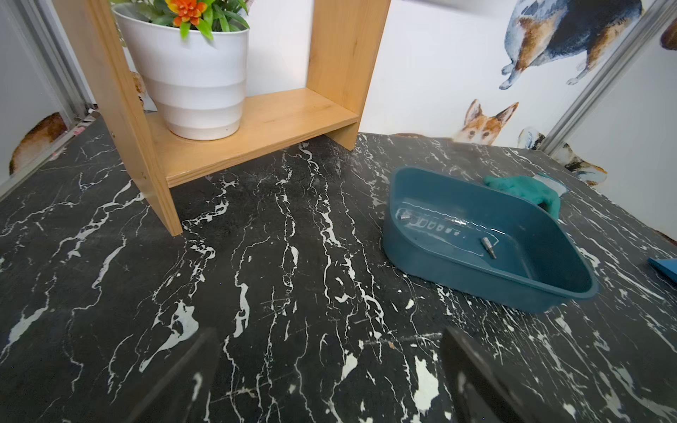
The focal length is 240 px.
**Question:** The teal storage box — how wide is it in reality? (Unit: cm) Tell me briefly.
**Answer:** Around 24.2cm, I'd say.

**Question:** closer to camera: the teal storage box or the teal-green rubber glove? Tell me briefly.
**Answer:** Going with the teal storage box.

